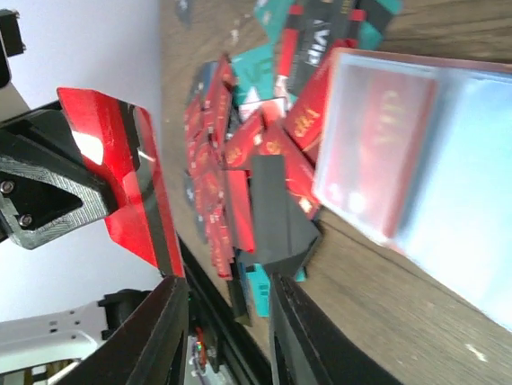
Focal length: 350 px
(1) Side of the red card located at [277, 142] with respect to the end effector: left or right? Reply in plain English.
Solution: To line up with the red card located at [277, 142], the gripper must shift right.
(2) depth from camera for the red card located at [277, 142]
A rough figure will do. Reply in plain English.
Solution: From the viewpoint of this photo, the red card located at [277, 142] is 30 centimeters away.
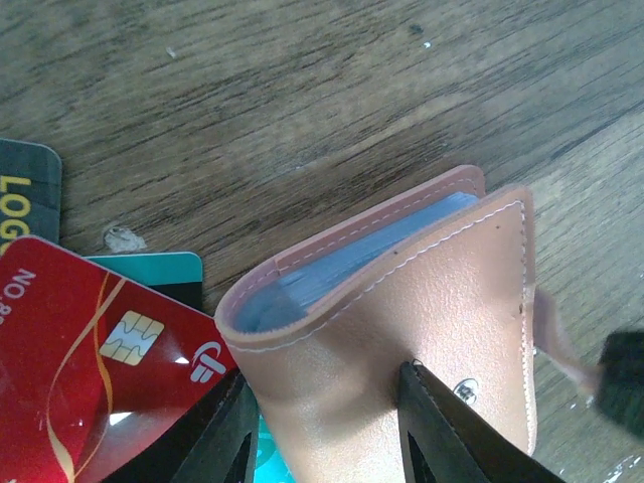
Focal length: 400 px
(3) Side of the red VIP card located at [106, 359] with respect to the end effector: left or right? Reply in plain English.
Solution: To line up with the red VIP card located at [106, 359], the gripper must shift left.
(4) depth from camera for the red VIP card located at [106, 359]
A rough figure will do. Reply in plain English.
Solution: From the viewpoint of this photo, the red VIP card located at [106, 359] is 8 centimeters away.
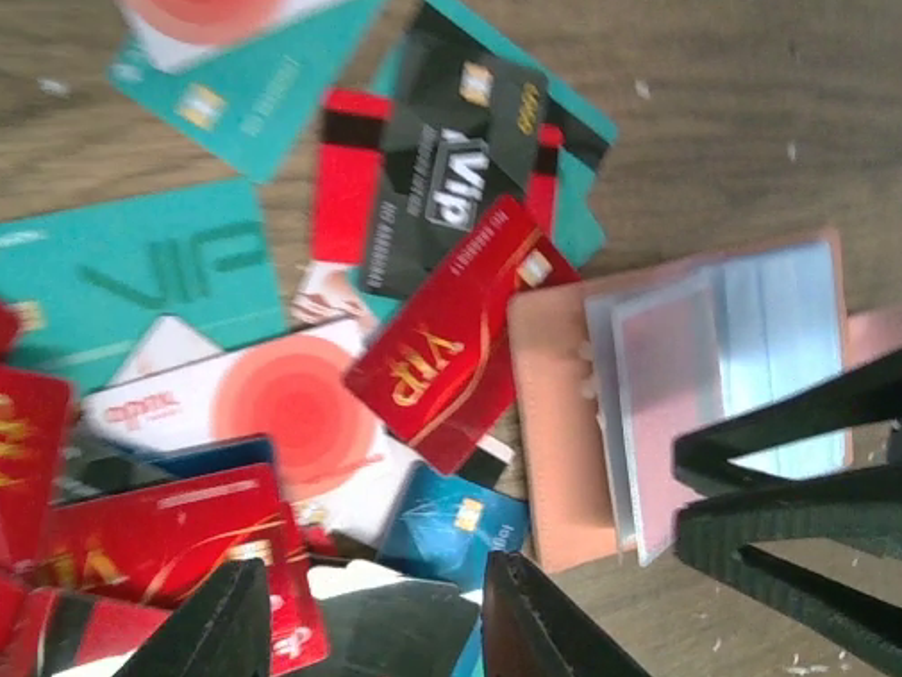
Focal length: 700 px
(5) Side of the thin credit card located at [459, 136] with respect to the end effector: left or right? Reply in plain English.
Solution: To line up with the thin credit card located at [459, 136], the gripper must shift right.
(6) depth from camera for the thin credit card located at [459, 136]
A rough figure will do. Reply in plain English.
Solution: From the viewpoint of this photo, the thin credit card located at [459, 136] is 23 centimeters away.
